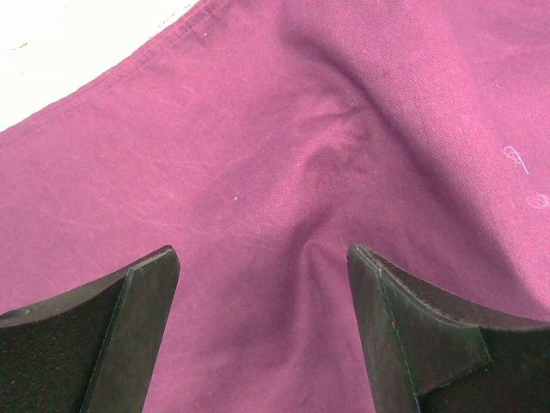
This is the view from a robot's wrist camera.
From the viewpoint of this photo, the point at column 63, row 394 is 70 millimetres away.
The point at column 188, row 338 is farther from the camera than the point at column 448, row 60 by 55 millimetres.
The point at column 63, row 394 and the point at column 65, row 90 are 240 millimetres apart.
